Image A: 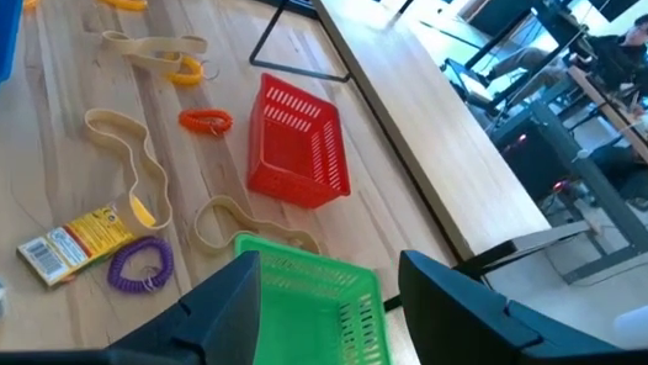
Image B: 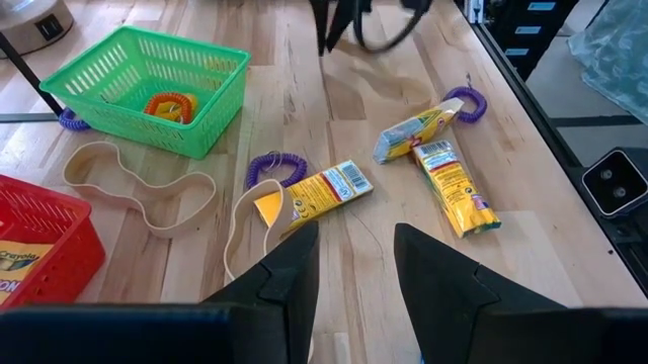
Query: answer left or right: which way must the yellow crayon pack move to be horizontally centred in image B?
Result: left
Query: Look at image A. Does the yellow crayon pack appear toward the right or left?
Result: left
